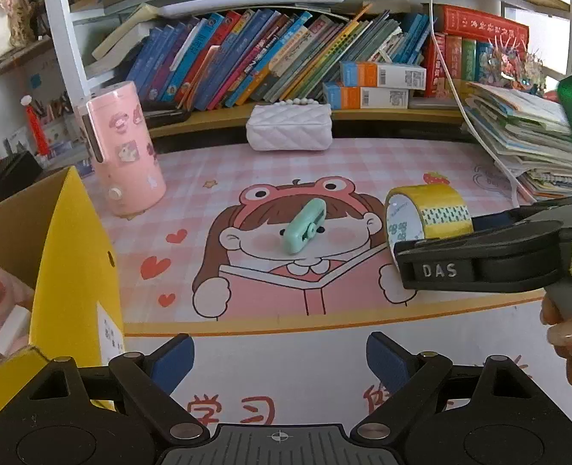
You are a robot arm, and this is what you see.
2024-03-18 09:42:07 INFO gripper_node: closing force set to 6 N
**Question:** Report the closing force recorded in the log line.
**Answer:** The closing force was set to 6 N.

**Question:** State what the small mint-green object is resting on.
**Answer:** It is on the pink mat with a cartoon character printed on it.

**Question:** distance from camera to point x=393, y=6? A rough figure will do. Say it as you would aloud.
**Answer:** nineteen inches

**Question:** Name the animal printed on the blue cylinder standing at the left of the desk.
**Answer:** The cylinder is pink, not blue.

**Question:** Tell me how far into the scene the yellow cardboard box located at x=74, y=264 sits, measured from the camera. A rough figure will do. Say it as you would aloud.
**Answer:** seven inches

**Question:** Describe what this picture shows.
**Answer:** A desk with a pink cartoon-print mat holds a small mint-green object, a yellow box and a pink cylinder, with a row of books behind and black gripper parts in the foreground.

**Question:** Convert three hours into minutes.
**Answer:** 180 minutes

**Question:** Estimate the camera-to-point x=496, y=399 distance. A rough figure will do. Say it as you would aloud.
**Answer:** two inches

